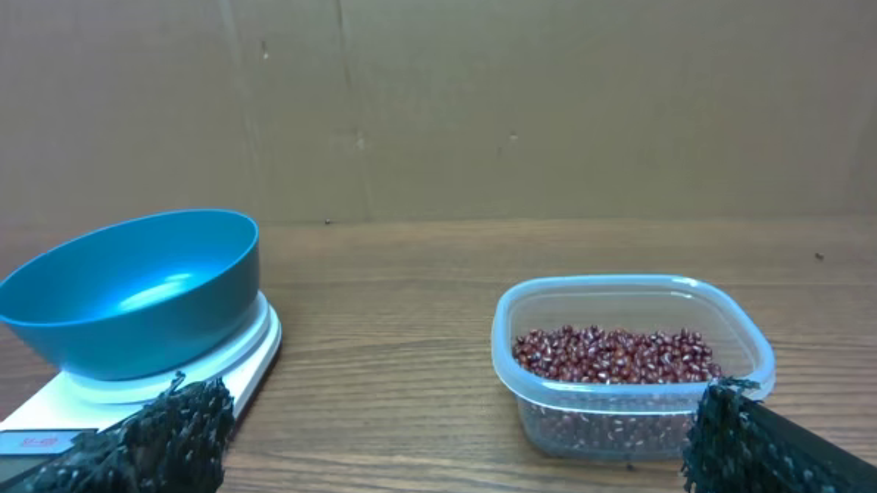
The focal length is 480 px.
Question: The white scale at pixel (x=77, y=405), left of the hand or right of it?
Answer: Left

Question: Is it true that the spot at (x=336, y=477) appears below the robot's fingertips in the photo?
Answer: Yes

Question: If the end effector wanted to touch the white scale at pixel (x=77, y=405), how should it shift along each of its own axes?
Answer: Left by 27.2 cm, down by 17.5 cm, forward by 17.6 cm

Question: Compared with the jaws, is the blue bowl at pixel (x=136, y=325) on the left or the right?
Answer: Left

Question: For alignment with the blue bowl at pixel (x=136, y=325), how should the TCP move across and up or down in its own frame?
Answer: Left by 20.6 cm, down by 10.3 cm

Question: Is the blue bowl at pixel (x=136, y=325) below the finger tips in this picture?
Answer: No

